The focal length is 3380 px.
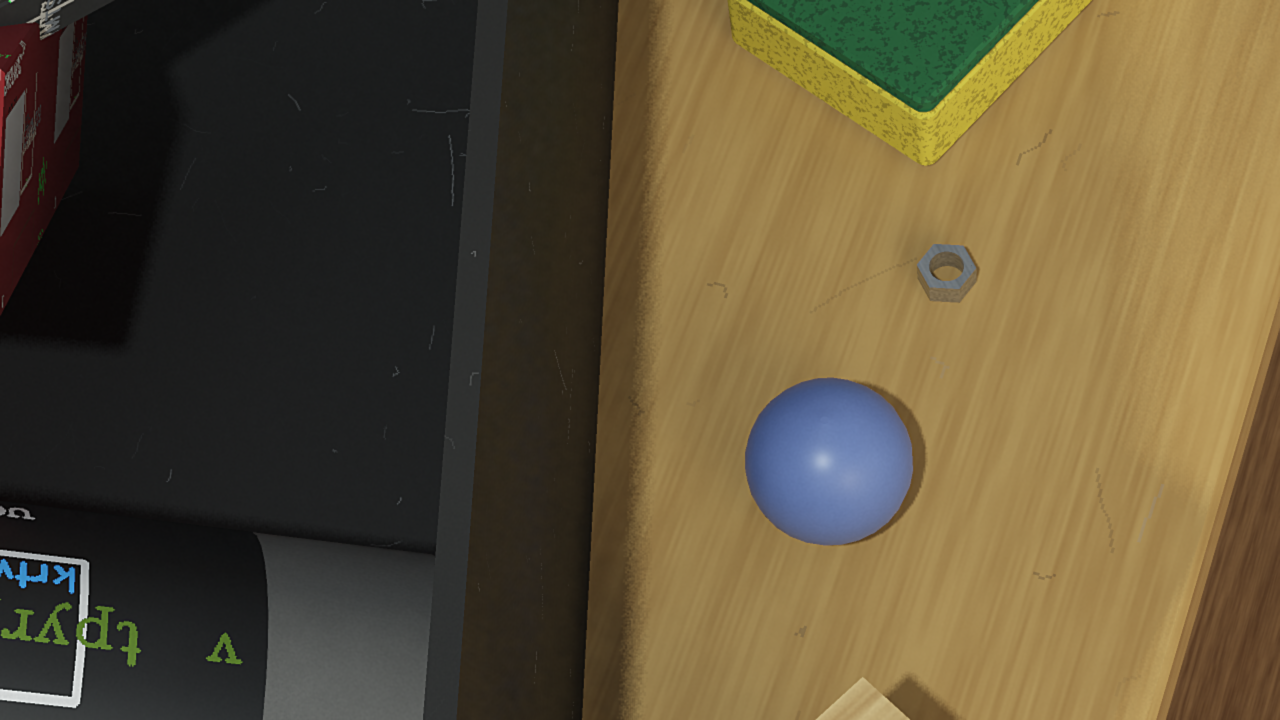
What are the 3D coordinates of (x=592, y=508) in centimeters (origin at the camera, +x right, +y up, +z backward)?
(-1.2, -3.6, -82.3)

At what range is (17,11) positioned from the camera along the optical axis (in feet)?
2.475

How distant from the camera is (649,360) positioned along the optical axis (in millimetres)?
844

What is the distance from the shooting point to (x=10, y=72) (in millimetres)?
718

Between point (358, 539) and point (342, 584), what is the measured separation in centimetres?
11.6

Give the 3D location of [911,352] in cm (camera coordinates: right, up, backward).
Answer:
(6.7, 0.2, -83.7)

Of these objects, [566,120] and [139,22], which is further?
[139,22]

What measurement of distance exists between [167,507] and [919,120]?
0.689 ft

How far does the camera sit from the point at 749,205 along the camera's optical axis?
0.864 m

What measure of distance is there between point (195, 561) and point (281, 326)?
6.47 inches

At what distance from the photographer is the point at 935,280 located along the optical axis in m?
0.839

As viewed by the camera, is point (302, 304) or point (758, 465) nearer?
point (758, 465)

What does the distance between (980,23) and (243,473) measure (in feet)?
0.707

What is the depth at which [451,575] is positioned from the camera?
62.6 centimetres

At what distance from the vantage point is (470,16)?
90.0 cm

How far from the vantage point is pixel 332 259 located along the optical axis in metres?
0.865

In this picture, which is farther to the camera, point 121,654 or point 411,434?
point 411,434
